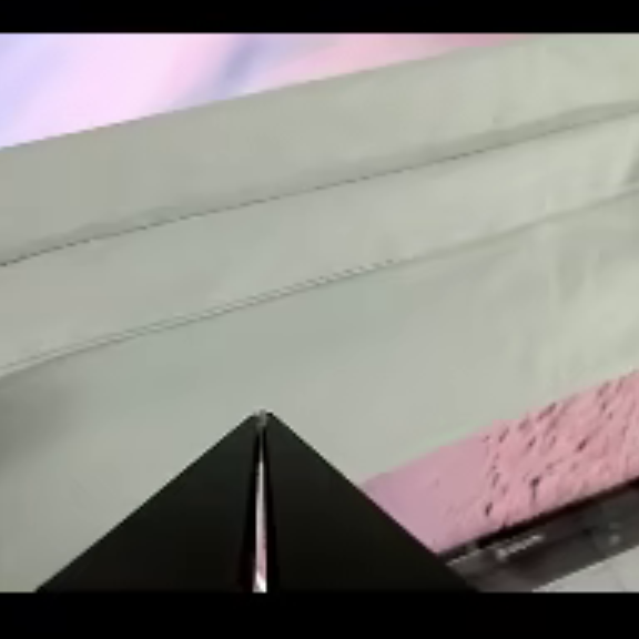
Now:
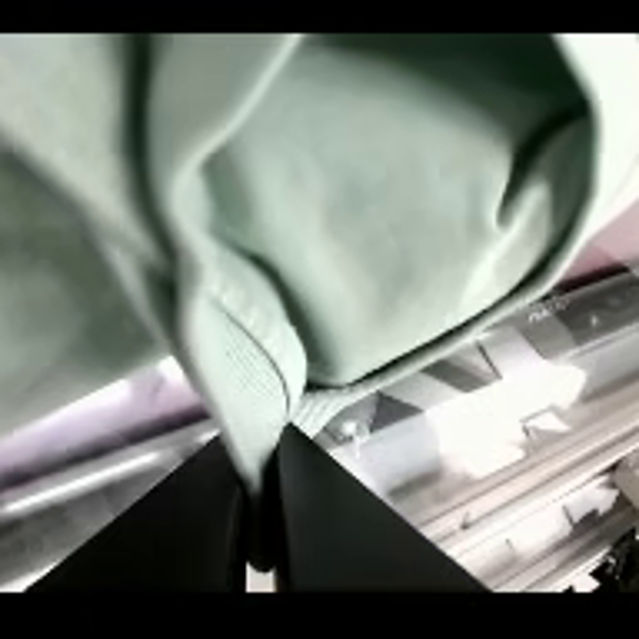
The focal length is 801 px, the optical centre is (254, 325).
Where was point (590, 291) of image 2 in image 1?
[565, 522]
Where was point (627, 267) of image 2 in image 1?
[602, 498]
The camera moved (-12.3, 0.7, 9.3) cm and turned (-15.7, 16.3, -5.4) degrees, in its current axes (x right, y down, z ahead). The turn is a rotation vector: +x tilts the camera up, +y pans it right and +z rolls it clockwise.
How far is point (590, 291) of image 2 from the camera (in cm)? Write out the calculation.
In image 1: (565, 522)
Lens distortion: small
With the camera's turn undone = (565, 522) rotated by (15.7, -16.3, 5.4) degrees = (309, 308)
Parallax in x = 309 − 590 = -281 px
Pixels from centre = 309 − 254 = 55 px
Depth = (focal length × move right − pixels from centre × move ahead) ÷ parallax = (801 × (-12.3) − 55 × 9.3) ÷ (-281) = (-9852.3 − 511.5) ÷ (-281) = -10363.8 ÷ (-281) = 36.9 cm
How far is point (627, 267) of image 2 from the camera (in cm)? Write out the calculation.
In image 1: (602, 498)
Lens distortion: small
With the camera's turn undone = (602, 498) rotated by (15.7, -16.3, 5.4) degrees = (343, 289)
Parallax in x = 343 − 627 = -284 px
Pixels from centre = 343 − 254 = 89 px
Depth = (focal length × move right − pixels from centre × move ahead) ÷ parallax = (801 × (-12.3) − 89 × 9.3) ÷ (-284) = (-9852.3 − 827.7) ÷ (-284) = -10680 ÷ (-284) = 37.6 cm
